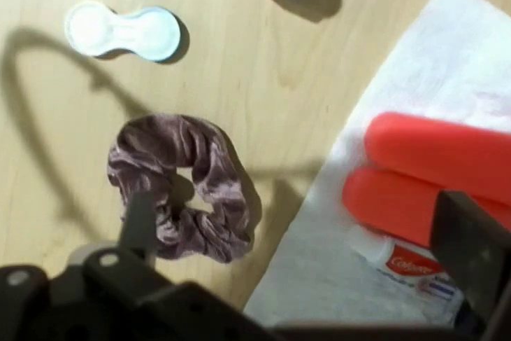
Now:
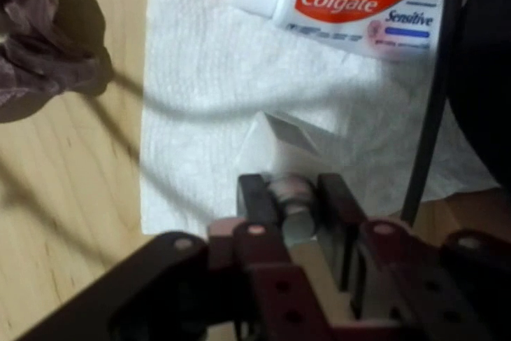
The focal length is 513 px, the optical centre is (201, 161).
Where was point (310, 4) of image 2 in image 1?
[394, 264]
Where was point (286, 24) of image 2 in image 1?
[375, 268]
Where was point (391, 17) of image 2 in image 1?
[435, 278]
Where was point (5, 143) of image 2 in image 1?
[163, 266]
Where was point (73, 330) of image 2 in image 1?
on the gripper
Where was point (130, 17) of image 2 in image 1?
[277, 221]
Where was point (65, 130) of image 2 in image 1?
[205, 271]
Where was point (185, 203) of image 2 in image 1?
out of view
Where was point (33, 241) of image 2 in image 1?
hidden
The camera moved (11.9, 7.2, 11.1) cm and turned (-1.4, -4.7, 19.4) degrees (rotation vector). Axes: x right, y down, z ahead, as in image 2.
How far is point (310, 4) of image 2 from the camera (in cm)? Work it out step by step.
Match in image 1: (394, 264)
Lens distortion: small
With the camera's turn undone = (394, 264) rotated by (1.4, 4.7, -19.4) degrees = (465, 175)
Shift in y = 175 - 4 = 171 px
Pixels from centre = 175 - 161 = 14 px
Depth = (focal length · move down - pixels from centre · move ahead) / shift = (513 · 7.2 - 14 · 11.1) / 171 = (3693.6 - 155.4) / 171 = 3538.2 / 171 = 20.7 cm
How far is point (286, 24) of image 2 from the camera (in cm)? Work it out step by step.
Match in image 1: (375, 268)
Lens distortion: small
With the camera's turn undone = (375, 268) rotated by (1.4, 4.7, -19.4) degrees = (447, 186)
Shift in y = 186 - 24 = 162 px
Pixels from centre = 186 - 161 = 25 px
Depth = (focal length · move down - pixels from centre · move ahead) / shift = (513 · 7.2 - 25 · 11.1) / 162 = (3693.6 - 277.5) / 162 = 3416.1 / 162 = 21.1 cm
